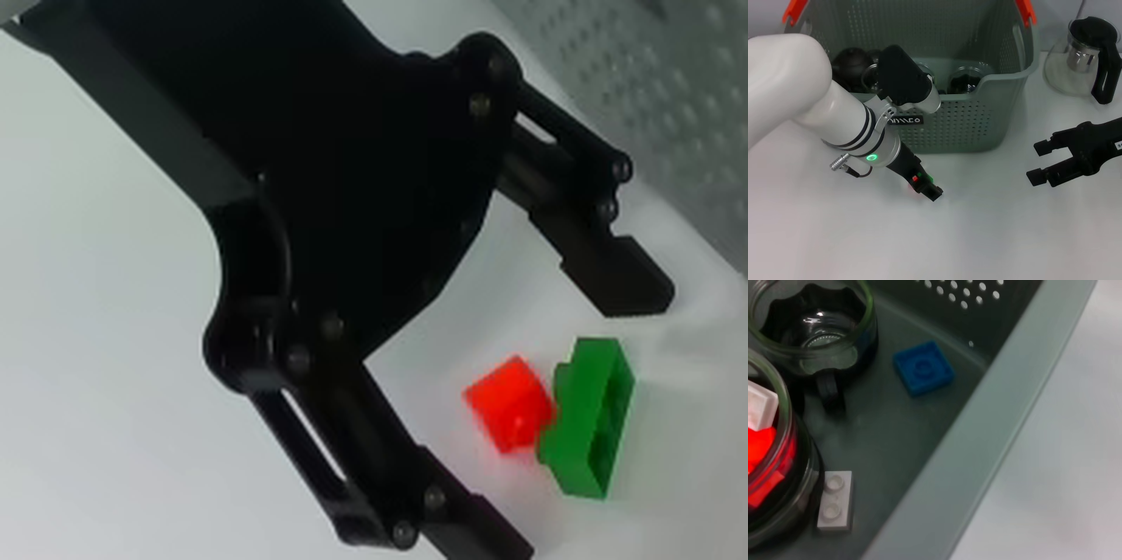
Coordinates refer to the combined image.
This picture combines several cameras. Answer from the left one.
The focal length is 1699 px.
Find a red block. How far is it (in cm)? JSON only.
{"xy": [504, 406], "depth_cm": 36.7}
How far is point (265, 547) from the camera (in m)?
0.39
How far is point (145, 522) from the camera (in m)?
0.40
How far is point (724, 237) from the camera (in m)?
0.36
